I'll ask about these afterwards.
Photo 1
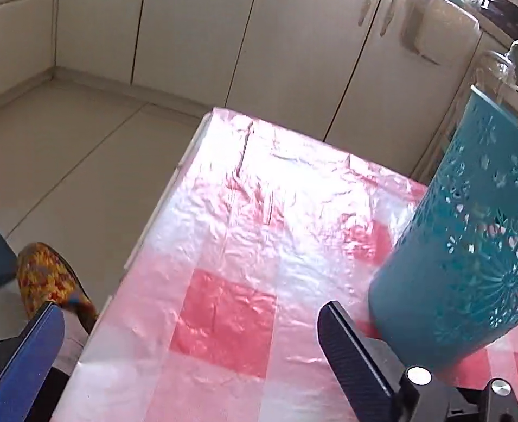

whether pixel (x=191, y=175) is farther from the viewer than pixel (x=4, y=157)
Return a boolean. False
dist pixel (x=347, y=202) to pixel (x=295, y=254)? 9.9 centimeters
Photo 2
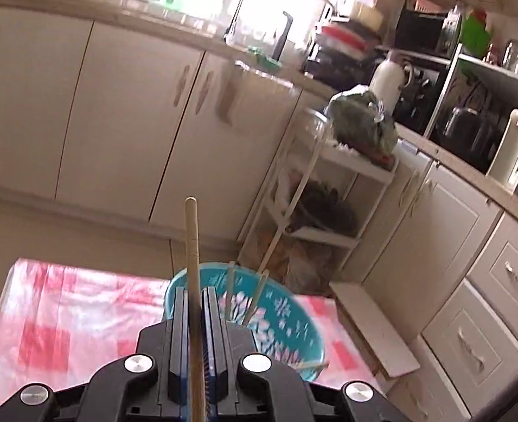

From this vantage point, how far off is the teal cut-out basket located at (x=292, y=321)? 28.6 centimeters
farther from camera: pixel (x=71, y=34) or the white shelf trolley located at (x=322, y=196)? The white shelf trolley located at (x=322, y=196)
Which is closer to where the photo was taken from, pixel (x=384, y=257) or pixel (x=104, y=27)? Pixel (x=104, y=27)
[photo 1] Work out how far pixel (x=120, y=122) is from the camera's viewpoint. 105.3 centimeters
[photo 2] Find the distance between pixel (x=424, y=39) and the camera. 135.2 centimeters
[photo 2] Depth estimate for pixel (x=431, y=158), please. 102.6 centimeters
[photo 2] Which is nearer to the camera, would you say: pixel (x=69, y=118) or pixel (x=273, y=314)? Pixel (x=273, y=314)
